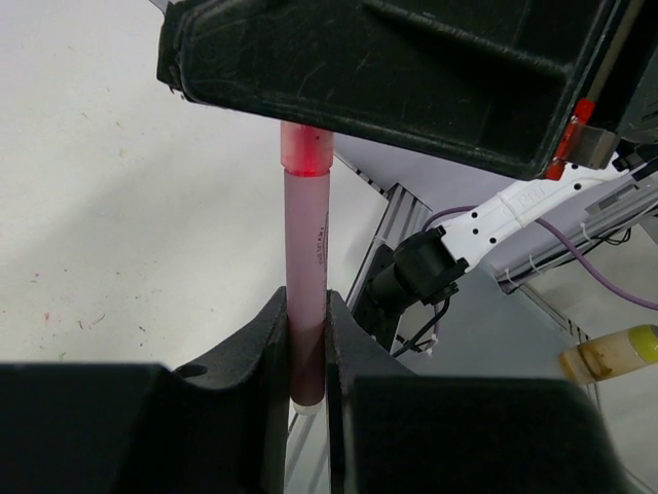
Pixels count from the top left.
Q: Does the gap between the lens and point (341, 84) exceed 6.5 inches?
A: no
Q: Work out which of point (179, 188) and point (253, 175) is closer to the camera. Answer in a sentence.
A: Comparing point (179, 188) with point (253, 175), the nearer to the camera is point (179, 188).
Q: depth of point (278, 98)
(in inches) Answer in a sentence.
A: Point (278, 98) is at a depth of 2.8 inches.
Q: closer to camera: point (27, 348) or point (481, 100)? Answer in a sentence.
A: Between point (27, 348) and point (481, 100), the one that comes first in depth is point (481, 100).
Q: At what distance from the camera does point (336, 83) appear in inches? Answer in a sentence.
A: The distance between the lens and point (336, 83) is 2.9 inches.
